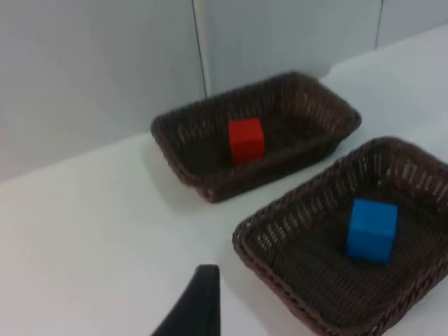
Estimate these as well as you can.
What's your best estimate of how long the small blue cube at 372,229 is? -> Approximately 6.9 cm.
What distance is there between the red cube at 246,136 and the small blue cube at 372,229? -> Approximately 23.1 cm.
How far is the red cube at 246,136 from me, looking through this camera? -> Approximately 63.7 cm.
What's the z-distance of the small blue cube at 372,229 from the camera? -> Approximately 49.6 cm.
